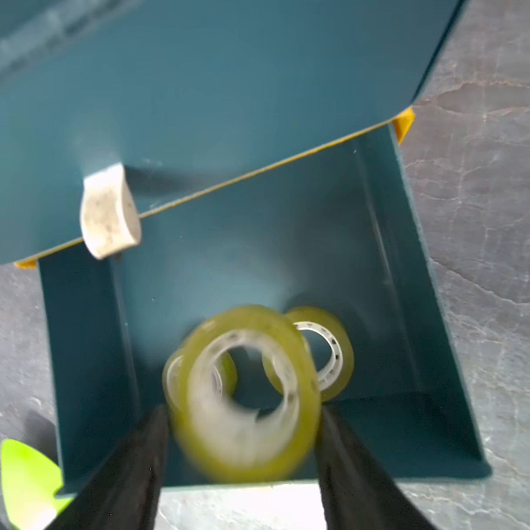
Operator: gripper to the pulled-out teal bottom drawer near 307,234 move?? left right up down fwd back
Give it in millimetres. No need to be exact.
Robot: right: 41 mm, up: 20 mm and forward: 103 mm
